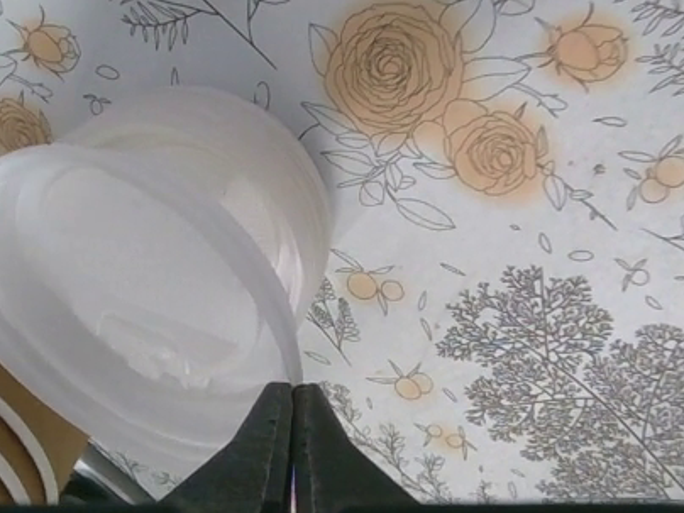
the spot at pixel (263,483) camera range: 0.088 metres
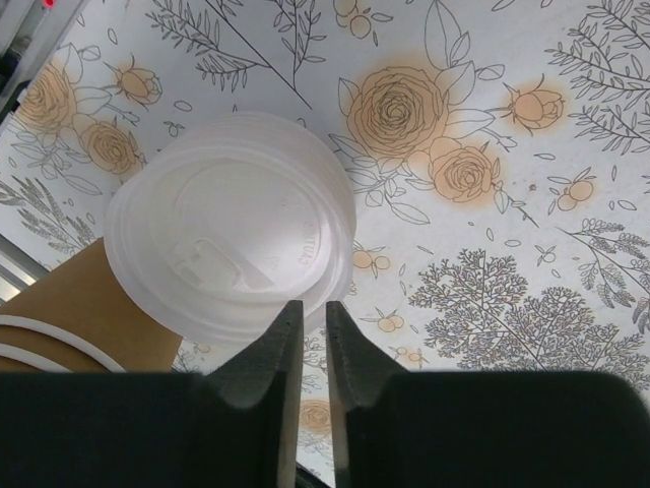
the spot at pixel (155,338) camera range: 0.193 metres
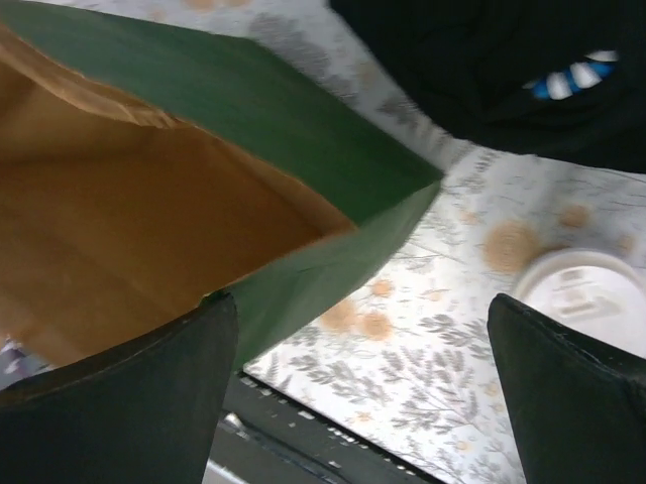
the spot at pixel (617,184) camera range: 0.317 metres
